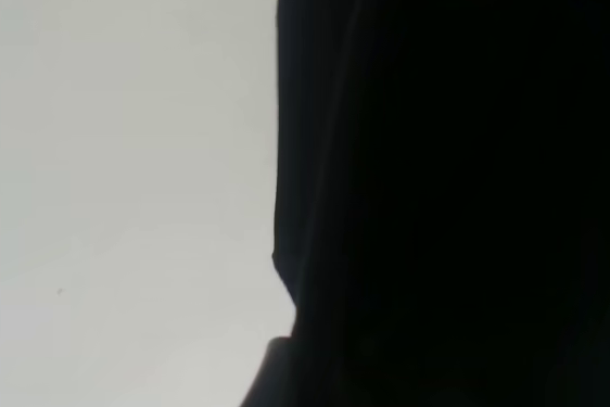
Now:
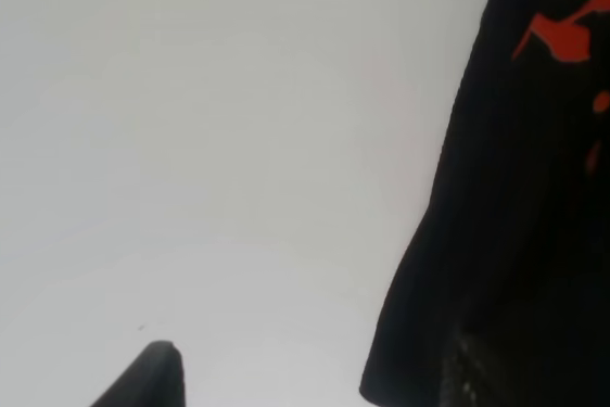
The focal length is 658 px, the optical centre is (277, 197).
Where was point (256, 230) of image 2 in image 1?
[150, 179]
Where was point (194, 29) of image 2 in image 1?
[51, 11]
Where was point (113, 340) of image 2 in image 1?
[63, 304]
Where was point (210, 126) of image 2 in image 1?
[88, 95]
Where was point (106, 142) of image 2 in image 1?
[9, 132]
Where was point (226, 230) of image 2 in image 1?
[126, 185]
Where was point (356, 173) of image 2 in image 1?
[217, 106]
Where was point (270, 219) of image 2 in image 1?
[159, 166]
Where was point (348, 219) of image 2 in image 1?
[221, 149]
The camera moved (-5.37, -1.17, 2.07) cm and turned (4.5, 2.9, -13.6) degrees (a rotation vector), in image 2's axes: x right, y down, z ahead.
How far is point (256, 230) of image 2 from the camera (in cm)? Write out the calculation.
In image 1: (150, 179)
Lens distortion: small
Corrected for the turn = (150, 179) rotated by (-4.5, -2.9, 13.6) degrees = (117, 197)
Disparity in x = 117 - 256 = -139 px
Pixels from centre = 117 - 277 = -160 px
Depth = (focal length × move right - pixels from centre × move ahead) / disparity = (658 × (-5.37) - (-160) × 2.07) / (-139) = (-3533.46 - (-331.2)) / (-139) = -3202.26 / (-139) = 23.0 cm
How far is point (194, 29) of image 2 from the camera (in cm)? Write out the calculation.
In image 1: (51, 11)
Lens distortion: small
Corrected for the turn = (51, 11) rotated by (-4.5, -2.9, 13.6) degrees = (63, 11)
Disparity in x = 63 - 194 = -131 px
Pixels from centre = 63 - 277 = -214 px
Depth = (focal length × move right - pixels from centre × move ahead) / disparity = (658 × (-5.37) - (-214) × 2.07) / (-131) = (-3533.46 - (-442.98)) / (-131) = -3090.48 / (-131) = 23.6 cm
